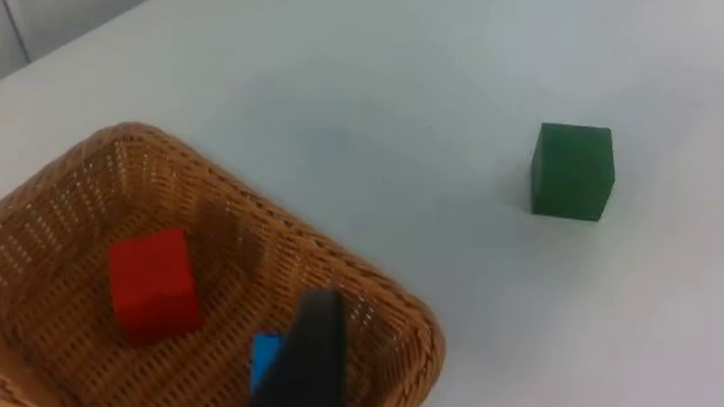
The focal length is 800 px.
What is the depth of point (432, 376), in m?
0.443
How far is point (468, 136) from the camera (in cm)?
64.8
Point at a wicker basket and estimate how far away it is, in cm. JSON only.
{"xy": [11, 294], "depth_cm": 53.9}
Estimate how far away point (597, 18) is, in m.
0.743
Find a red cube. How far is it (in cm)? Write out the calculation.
Location: (153, 285)
Endpoints: (141, 238), (162, 337)
Span in pixels = √((162 - 141)² + (337 - 238)²) = 101 px
Actual span ≈ 6.5 cm
Depth = focal length · actual span / span in pixels = 800 · 6.5 / 101 = 51.5 cm
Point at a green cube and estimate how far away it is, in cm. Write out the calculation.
Location: (572, 172)
Endpoints: (569, 217), (577, 125)
Span in pixels = √((577 - 569)² + (217 - 125)²) = 92 px
Actual span ≈ 6.7 cm
Depth = focal length · actual span / span in pixels = 800 · 6.7 / 92 = 58.3 cm
